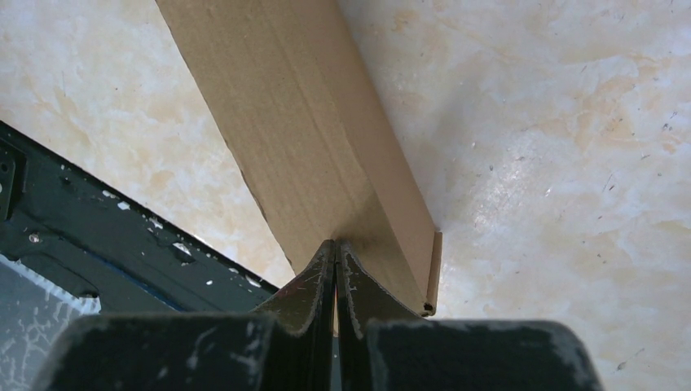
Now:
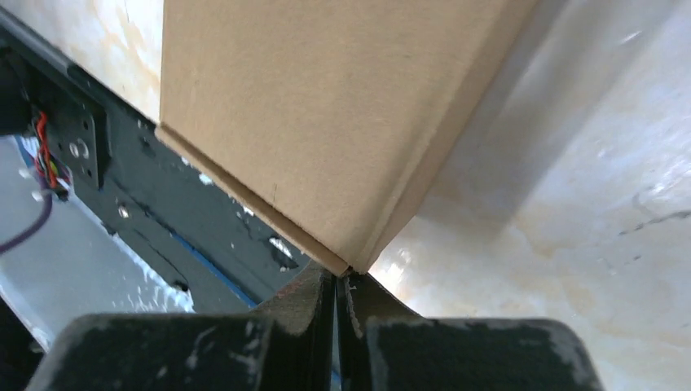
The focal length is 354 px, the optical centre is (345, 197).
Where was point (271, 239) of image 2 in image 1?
[175, 244]
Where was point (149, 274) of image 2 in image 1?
[52, 292]
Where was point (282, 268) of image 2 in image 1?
[183, 263]
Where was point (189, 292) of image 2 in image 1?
[98, 299]
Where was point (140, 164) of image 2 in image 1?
[58, 197]
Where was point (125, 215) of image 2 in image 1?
[36, 241]
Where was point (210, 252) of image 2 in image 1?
[122, 261]
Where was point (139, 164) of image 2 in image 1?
[57, 198]
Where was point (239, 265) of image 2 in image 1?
[147, 267]
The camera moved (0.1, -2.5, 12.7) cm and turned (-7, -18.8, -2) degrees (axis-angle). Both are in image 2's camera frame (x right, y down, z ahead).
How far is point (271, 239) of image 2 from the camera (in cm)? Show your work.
Match in image 1: (175, 244)
Lens distortion: small
Without the rotation = (175, 244) rotated by (7, 18.8, 2) degrees = (303, 194)
Disparity in y = 194 - 239 = -45 px
Pixels from centre = 194 - 197 = -3 px
Depth = (focal length × move down - pixels from centre × move ahead) / disparity = (354 × (-2.5) - (-3) × 12.7) / (-45) = (-885 - (-38.1)) / (-45) = -846.9 / (-45) = 18.8 cm
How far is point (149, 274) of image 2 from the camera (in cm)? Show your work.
Match in image 1: (52, 292)
Lens distortion: small
Without the rotation = (52, 292) rotated by (7, 18.8, 2) degrees = (212, 228)
Disparity in x = 212 - 149 = 63 px
Pixels from centre = 212 - 345 = -133 px
Depth = (focal length × move right - pixels from centre × move ahead) / disparity = (354 × 0.1 - (-133) × 12.7) / 63 = (35.4 - (-1689.1)) / 63 = 1724.5 / 63 = 27.4 cm
